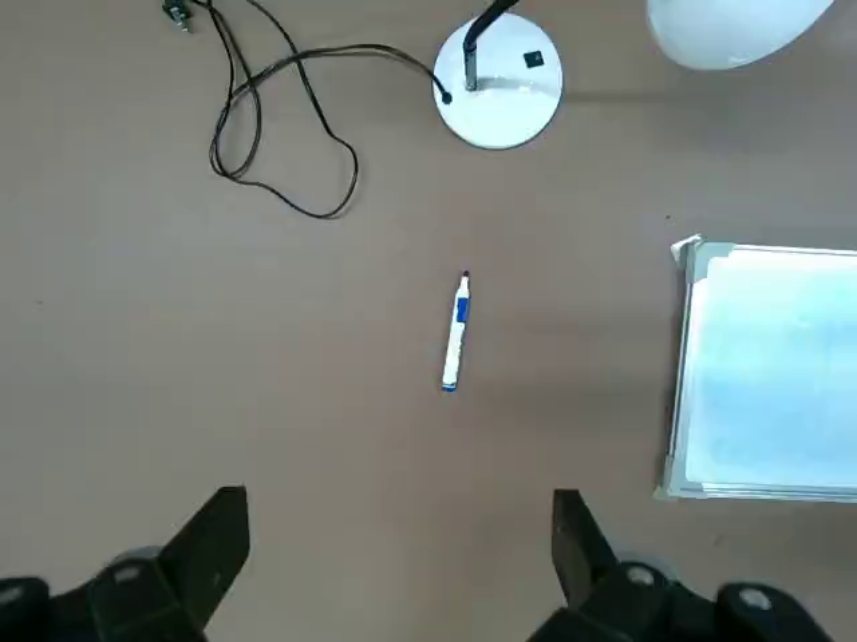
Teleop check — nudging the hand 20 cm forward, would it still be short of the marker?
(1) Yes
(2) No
(1) Yes
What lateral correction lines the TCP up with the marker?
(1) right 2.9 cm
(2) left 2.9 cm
(1) right 2.9 cm
